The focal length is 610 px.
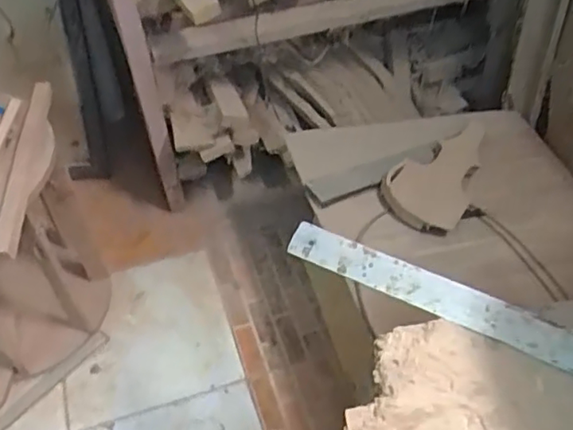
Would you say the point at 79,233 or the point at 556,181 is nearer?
the point at 556,181

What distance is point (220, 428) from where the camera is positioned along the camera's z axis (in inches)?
52.58

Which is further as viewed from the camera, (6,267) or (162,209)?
(162,209)

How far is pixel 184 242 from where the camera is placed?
1.742 metres

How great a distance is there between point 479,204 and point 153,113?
75.6 cm

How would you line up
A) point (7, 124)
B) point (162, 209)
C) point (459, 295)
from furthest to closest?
point (162, 209) → point (7, 124) → point (459, 295)

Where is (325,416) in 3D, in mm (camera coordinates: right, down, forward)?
(85, 437, 1322)

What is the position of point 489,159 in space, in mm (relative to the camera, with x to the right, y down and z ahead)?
(459, -125, 1376)

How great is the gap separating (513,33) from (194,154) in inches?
34.10

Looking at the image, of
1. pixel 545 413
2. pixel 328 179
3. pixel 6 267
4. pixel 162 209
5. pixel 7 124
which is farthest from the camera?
pixel 162 209

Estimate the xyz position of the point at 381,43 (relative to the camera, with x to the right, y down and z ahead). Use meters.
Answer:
(0.291, -0.525, 1.867)

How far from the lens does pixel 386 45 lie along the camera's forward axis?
1.843 m

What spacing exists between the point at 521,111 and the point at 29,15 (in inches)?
48.58

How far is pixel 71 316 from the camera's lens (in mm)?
1460

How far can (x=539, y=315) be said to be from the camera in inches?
26.59

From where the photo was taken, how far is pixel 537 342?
648 millimetres

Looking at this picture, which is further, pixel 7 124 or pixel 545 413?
pixel 7 124

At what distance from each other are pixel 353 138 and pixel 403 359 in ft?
2.664

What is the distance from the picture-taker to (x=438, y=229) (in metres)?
1.230

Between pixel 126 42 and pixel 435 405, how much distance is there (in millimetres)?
930

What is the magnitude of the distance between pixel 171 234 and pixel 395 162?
0.739 m

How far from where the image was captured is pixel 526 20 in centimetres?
149.6

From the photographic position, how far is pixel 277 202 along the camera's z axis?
5.564 feet
